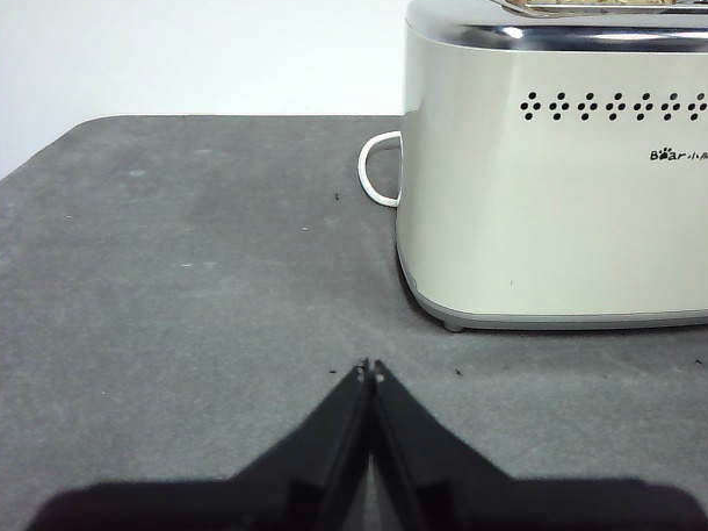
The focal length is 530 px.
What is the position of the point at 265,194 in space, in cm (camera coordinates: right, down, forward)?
(-8.8, -7.0, 52.5)

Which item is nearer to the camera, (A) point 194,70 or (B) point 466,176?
(B) point 466,176

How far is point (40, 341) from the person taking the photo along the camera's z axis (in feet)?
1.114

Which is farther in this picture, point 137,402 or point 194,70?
point 194,70

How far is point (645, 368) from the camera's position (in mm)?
309

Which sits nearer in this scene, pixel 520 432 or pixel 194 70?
pixel 520 432

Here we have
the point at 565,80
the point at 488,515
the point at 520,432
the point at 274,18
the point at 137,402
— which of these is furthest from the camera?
the point at 274,18

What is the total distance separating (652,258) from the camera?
0.964 feet

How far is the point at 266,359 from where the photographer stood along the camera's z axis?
0.322 meters

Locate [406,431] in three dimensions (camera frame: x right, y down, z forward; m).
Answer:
(0.009, 0.029, 0.093)

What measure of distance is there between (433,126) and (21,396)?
0.892 ft

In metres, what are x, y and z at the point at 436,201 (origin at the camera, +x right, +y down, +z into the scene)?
(0.047, -0.036, 0.300)

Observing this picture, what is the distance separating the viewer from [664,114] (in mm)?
250

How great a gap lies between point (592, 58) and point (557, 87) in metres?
0.018

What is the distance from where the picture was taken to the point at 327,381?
30.6 cm

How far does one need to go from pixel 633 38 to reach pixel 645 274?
13.2 centimetres

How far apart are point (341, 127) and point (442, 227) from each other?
0.434 m

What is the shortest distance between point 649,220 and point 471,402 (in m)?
0.138

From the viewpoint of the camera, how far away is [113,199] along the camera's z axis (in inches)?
20.38

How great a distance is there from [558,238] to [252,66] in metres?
0.559

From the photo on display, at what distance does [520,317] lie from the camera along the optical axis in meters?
0.321

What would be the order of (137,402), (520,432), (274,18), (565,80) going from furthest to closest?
(274,18), (137,402), (520,432), (565,80)

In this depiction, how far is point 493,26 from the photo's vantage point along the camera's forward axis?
0.802 ft
